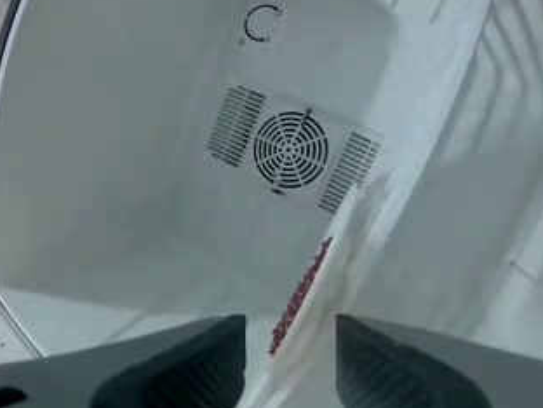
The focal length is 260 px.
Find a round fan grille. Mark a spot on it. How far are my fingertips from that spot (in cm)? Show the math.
Where the fingertips would meet: at (271, 317), depth ≈ 10.7 cm
Round fan grille: at (289, 147), depth ≈ 26.9 cm
Forward = object depth - fingertip depth = 26.9 - 10.7 = 16.2 cm
Right of the fingertips ≈ 0.9 cm
Down from the fingertips ≈ -10.1 cm
Total distance = sqrt(forward^2 + right^2 + down^2) = sqrt(16.2^2 + 0.9^2 + (-10.1)^2) = 19.1 cm
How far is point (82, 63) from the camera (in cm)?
15.2
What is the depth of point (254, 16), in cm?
26.4
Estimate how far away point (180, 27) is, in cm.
21.8
